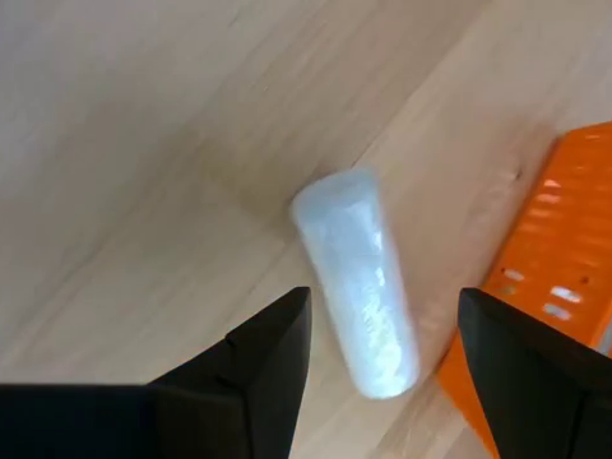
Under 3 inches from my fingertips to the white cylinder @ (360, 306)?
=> yes
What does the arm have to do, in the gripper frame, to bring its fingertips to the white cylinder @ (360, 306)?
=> left 0.2 inches, then down 1.1 inches, then forward 1.9 inches
